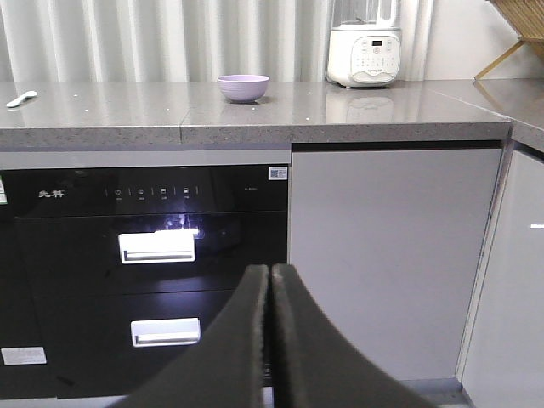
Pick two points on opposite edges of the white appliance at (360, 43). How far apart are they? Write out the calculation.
Actual size: about 20.9 cm
Endpoints: (330, 43), (400, 43)
Size in the image = 400 - 330 = 70 px
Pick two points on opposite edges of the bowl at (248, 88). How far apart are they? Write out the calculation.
Actual size: about 11.3 cm
Endpoints: (220, 88), (266, 88)
Size in the image = 266 - 220 = 46 px
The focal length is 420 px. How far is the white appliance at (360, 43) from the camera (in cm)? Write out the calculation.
Distance from the camera = focal length * actual size / size in the image = 420 * 20.9 / 70 = 125.4 cm
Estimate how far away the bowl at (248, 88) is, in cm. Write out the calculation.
Distance from the camera = focal length * actual size / size in the image = 420 * 11.3 / 46 = 103.2 cm
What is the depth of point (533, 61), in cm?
144.7
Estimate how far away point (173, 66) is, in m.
1.41
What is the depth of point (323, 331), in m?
0.08
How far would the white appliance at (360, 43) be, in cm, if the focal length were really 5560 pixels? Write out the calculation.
Distance from the camera = focal length * actual size / size in the image = 5560 * 20.9 / 70 = 1660.1 cm
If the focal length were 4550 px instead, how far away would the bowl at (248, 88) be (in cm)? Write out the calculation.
Distance from the camera = focal length * actual size / size in the image = 4550 * 11.3 / 46 = 1117.7 cm
